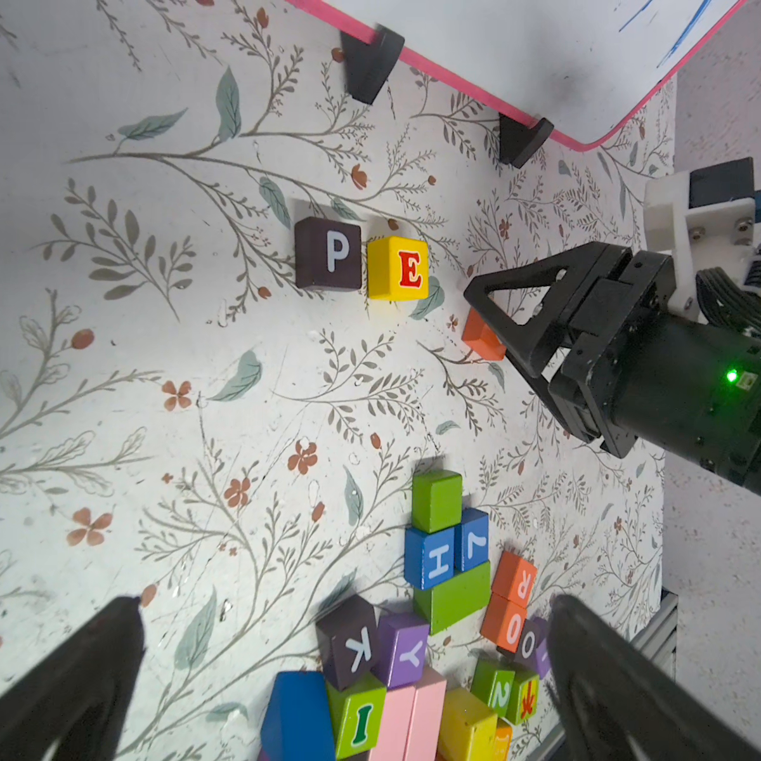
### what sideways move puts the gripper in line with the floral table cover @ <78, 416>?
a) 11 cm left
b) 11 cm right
a

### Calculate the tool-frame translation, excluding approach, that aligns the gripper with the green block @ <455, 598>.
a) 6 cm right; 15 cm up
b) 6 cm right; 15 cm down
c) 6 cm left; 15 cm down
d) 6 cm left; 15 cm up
b

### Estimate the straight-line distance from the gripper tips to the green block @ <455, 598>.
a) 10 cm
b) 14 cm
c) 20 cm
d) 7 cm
c

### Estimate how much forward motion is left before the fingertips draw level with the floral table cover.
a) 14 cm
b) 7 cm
b

